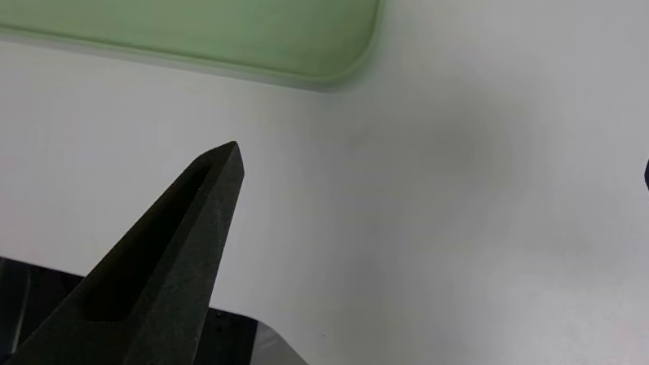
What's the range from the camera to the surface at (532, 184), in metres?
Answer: Approximately 0.280 metres.
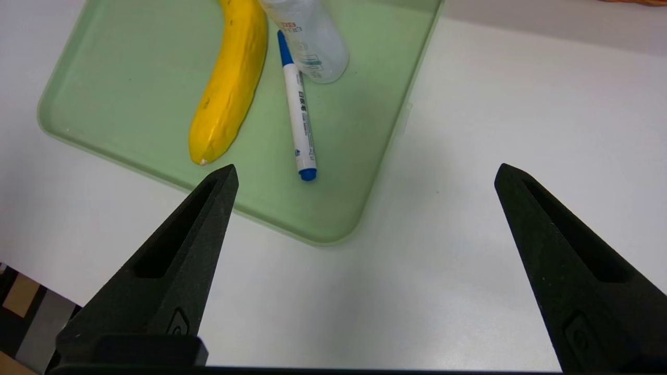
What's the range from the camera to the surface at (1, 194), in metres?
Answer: Approximately 0.373 metres.
